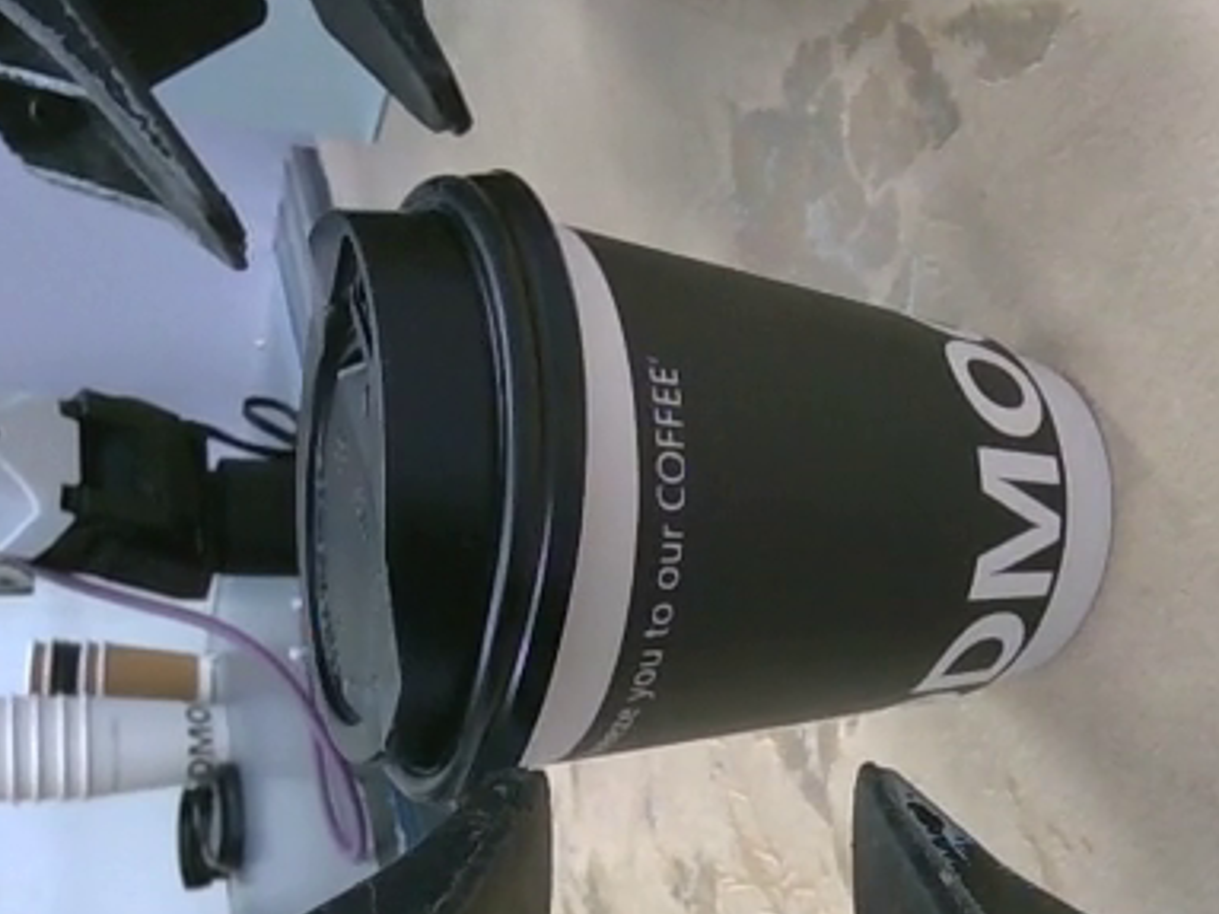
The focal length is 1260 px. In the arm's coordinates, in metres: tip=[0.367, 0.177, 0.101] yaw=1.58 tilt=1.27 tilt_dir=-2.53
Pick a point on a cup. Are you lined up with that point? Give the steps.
Cup: at (638, 498)
Going straight down, the gripper lands at: (1207, 768)
Offset right in the image: about -0.006 m
Offset up in the image: about 0.035 m
Image right, in the arm's axes = (cos(yaw), sin(yaw)) = (cos(1.58), sin(1.58)) = (-0.009, 1.000)
Image up, in the arm's axes = (-sin(yaw), cos(yaw)) = (-1.000, -0.009)
Move = offset right * image right + offset up * image up = -0.006 * (-0.009, 1.000) + 0.035 * (-1.000, -0.009) = (-0.035, -0.006) m
New position = tip + move = (0.367, 0.177) + (-0.035, -0.006) = (0.332, 0.171) m
Length of the move = sqrt((-0.035)^2 + (-0.006)^2) = 0.036 m
Lined up (within 0.02 m)? 0.036 >= 0.02, so no
